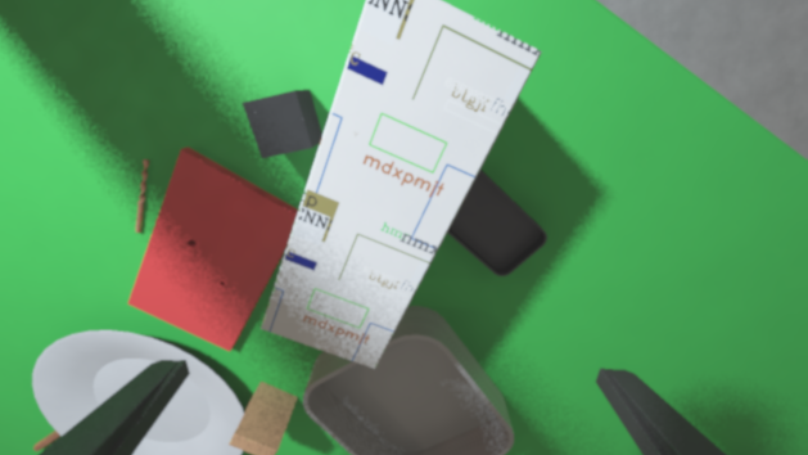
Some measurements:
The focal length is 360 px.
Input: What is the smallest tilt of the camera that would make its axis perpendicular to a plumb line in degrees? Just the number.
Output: 69
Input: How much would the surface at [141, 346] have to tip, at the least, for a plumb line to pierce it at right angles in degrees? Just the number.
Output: 19
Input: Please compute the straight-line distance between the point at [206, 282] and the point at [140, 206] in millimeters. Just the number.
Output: 73
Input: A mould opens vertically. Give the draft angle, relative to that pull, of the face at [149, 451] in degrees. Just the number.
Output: 69
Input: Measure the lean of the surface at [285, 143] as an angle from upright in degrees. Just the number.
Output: 90
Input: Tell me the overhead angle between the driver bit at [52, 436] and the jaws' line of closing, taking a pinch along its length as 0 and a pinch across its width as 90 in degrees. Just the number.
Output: 38
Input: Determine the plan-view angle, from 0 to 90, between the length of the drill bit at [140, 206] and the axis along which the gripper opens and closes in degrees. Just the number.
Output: 68
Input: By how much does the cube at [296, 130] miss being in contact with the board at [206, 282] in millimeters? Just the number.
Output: 33
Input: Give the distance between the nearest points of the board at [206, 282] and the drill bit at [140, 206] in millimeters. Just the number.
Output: 11
